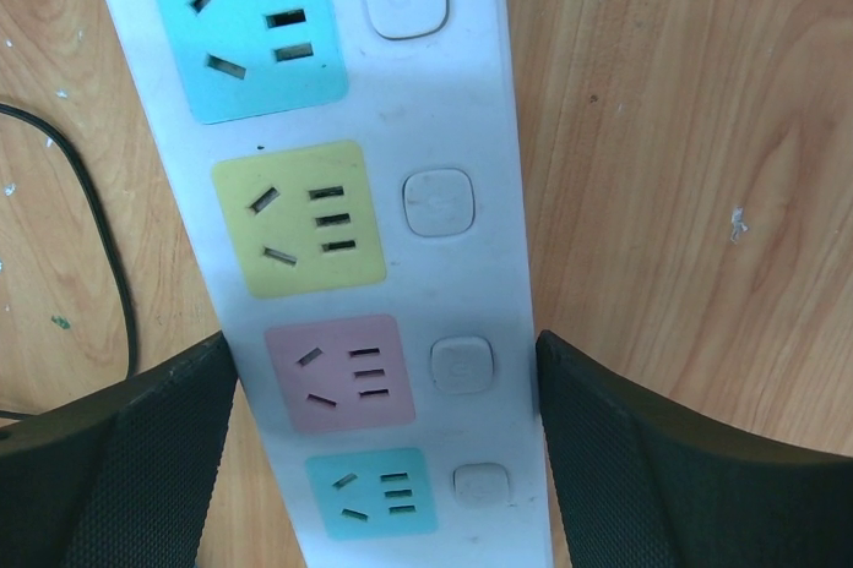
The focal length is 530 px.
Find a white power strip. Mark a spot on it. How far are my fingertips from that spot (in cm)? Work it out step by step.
Where the fingertips would meet: pixel (387, 340), depth ≈ 14.9 cm
White power strip: pixel (324, 87), depth ≈ 9.9 cm
Ahead = object depth − fingertip depth = 9.9 − 14.9 = -5.0 cm
Right of the fingertips ≈ -1.0 cm
Down from the fingertips ≈ -5.4 cm
Distance = √(ahead² + right² + down²) = √((-5.0)² + (-1.0)² + (-5.4)²) = 7.4 cm
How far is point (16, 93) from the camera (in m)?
0.14
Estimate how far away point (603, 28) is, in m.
0.13
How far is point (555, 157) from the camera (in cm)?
14.0
